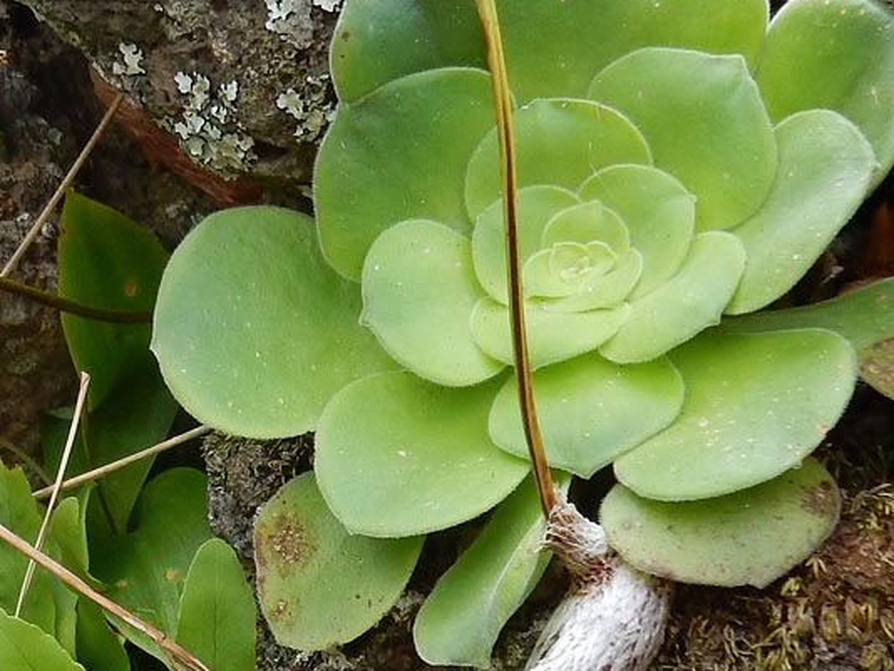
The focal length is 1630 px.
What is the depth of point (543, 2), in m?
0.33
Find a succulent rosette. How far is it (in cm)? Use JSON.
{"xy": [603, 250], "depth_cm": 32.8}
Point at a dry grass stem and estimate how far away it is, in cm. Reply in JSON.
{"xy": [56, 486], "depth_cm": 35.5}
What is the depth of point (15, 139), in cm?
39.6
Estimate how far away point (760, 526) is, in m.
0.29
